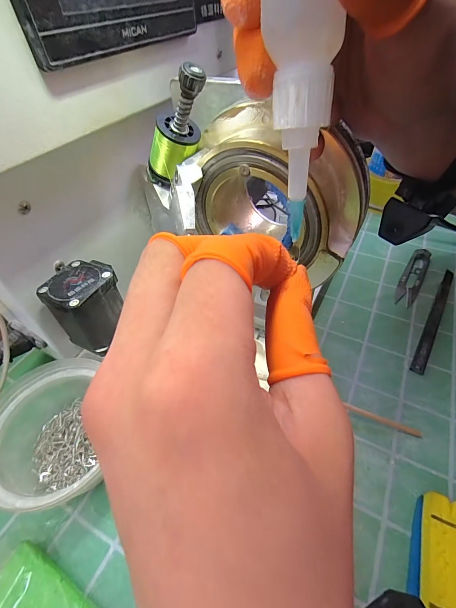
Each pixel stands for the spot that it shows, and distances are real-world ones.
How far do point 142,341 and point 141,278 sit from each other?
0.02 meters

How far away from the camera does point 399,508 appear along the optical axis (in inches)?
8.04

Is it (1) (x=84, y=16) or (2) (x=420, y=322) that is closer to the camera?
(1) (x=84, y=16)

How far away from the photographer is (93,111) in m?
0.18

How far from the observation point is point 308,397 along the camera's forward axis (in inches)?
3.68

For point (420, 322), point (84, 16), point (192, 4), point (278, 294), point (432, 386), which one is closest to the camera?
point (278, 294)

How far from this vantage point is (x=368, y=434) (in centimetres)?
23.9

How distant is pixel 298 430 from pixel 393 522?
0.18m

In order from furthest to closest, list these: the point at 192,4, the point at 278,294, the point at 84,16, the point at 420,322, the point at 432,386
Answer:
1. the point at 420,322
2. the point at 432,386
3. the point at 192,4
4. the point at 84,16
5. the point at 278,294

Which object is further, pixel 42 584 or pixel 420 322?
pixel 420 322

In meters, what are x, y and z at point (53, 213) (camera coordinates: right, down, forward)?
(-0.127, -0.066, 0.219)

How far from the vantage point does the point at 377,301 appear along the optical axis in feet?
1.10

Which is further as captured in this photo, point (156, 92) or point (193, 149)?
point (156, 92)

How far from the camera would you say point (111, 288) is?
22.2cm

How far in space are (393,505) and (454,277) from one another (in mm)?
269

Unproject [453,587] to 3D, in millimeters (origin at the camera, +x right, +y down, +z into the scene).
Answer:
(120, 151, 160)

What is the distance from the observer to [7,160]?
0.495 ft

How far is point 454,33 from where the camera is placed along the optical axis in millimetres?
108

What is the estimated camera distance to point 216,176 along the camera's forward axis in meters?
0.18

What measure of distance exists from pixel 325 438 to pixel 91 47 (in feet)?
0.72

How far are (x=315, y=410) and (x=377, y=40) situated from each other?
13.2 centimetres

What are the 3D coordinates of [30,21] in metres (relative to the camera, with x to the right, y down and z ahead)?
(-0.090, -0.129, 0.137)

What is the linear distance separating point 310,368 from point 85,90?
19.7 centimetres
